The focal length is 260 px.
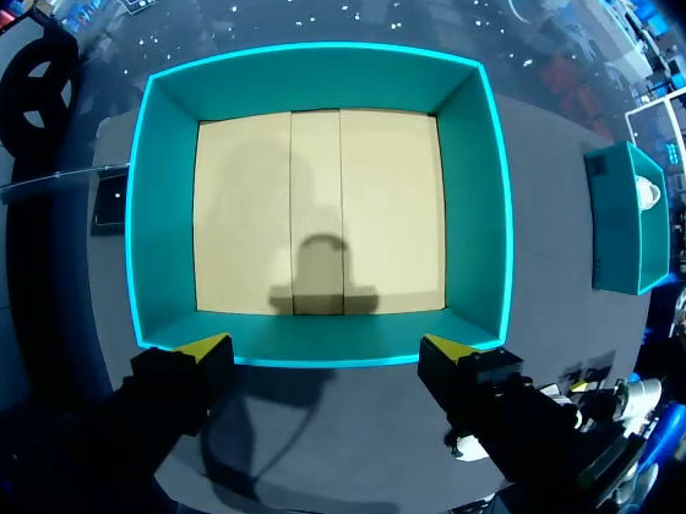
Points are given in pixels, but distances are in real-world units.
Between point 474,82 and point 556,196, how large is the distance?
30.4 centimetres

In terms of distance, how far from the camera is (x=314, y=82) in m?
0.250

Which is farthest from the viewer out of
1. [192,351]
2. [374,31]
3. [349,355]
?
[374,31]

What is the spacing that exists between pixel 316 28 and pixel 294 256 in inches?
15.07

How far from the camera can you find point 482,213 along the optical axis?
247mm

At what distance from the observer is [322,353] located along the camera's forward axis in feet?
0.719

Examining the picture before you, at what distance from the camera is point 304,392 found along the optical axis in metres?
0.347

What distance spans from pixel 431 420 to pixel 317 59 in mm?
537

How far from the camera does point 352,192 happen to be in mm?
330

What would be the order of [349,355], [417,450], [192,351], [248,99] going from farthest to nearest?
1. [417,450]
2. [248,99]
3. [349,355]
4. [192,351]

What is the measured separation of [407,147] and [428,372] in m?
0.310

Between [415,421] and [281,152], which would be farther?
[415,421]

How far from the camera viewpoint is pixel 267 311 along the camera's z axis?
334mm

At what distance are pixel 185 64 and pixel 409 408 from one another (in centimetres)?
55.4

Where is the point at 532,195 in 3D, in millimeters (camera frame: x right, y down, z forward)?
(326, -102, 349)

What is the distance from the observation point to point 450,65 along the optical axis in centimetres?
20.3

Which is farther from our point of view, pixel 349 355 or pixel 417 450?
pixel 417 450

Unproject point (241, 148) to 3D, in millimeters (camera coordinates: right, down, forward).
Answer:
(-139, -148, 316)

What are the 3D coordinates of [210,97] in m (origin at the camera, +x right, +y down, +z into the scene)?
(-0.165, -0.197, 0.245)

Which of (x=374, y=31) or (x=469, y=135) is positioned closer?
(x=469, y=135)

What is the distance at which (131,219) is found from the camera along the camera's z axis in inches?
7.46

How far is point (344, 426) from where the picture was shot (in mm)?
354

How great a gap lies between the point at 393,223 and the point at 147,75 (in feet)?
1.743
